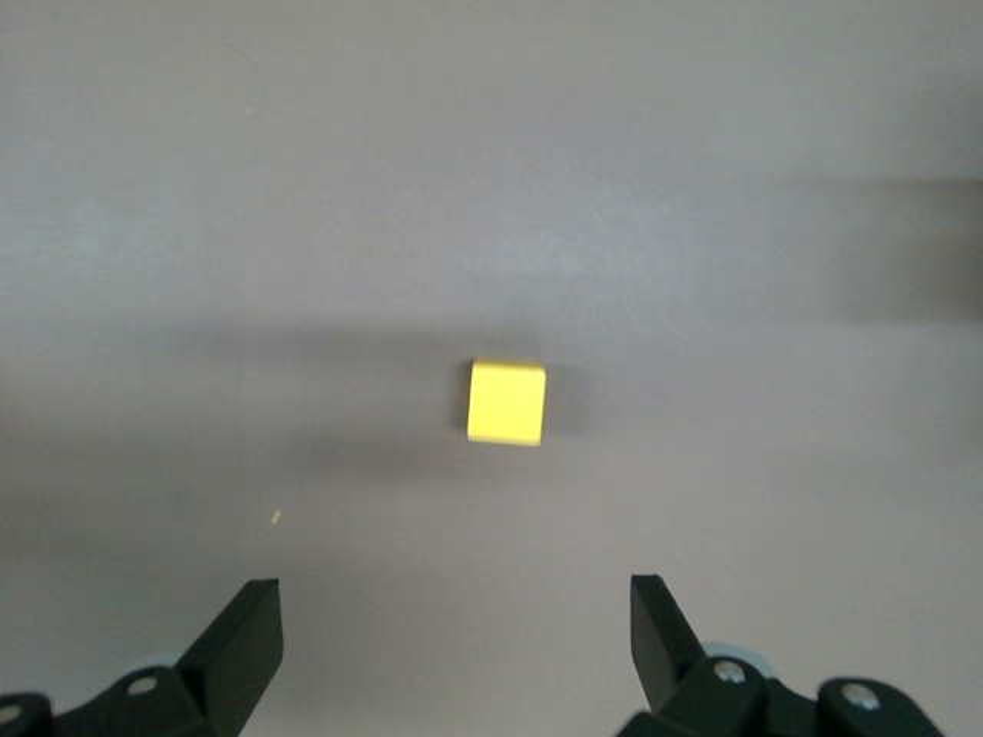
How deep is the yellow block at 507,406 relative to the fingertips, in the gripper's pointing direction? 24.0 cm
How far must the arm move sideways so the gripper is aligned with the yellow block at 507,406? right by 2.1 cm
